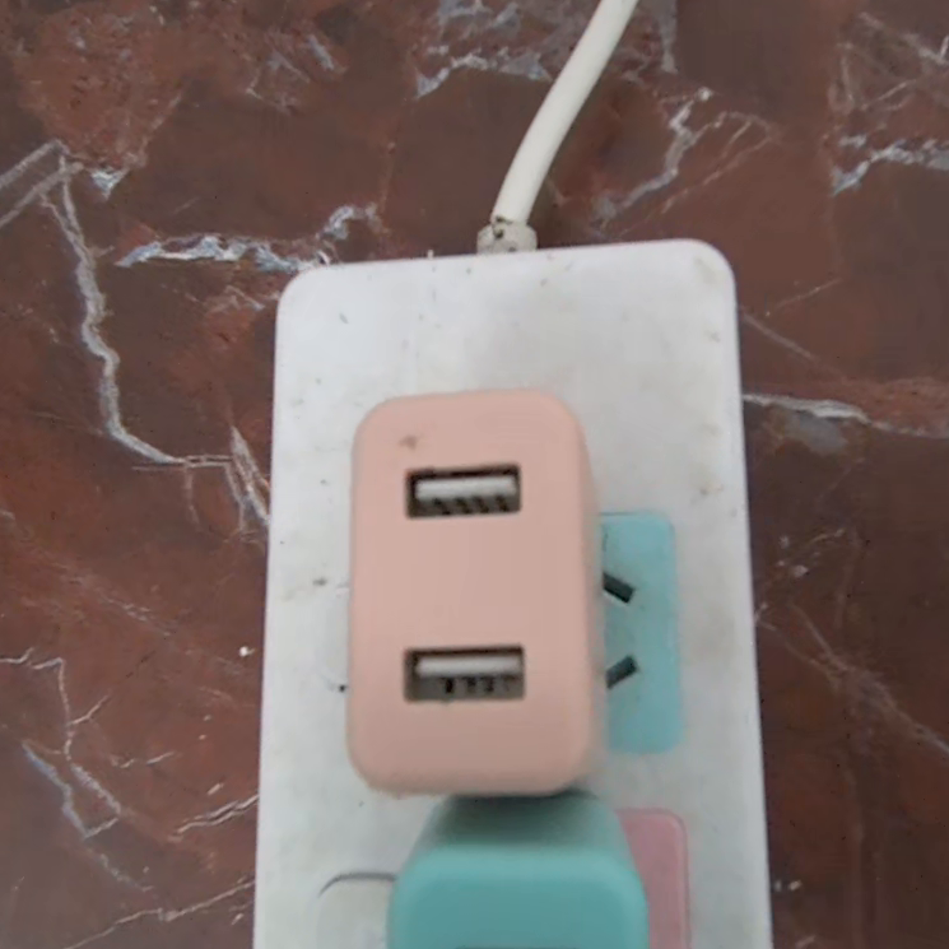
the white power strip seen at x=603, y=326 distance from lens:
14 centimeters
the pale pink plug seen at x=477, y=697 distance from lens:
9 centimeters
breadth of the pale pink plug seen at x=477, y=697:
3 centimeters
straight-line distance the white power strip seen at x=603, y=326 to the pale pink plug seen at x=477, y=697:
7 centimeters
